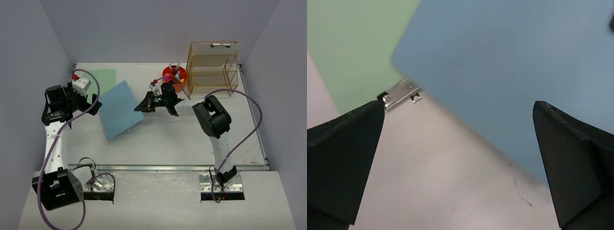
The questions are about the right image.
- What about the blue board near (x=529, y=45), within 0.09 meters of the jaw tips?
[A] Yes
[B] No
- B
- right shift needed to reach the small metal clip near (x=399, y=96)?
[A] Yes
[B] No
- B
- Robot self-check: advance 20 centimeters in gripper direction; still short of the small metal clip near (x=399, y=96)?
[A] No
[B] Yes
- A
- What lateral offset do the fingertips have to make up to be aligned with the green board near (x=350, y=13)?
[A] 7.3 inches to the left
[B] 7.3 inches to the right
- A
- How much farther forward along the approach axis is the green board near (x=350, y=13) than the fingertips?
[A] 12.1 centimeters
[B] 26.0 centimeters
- B
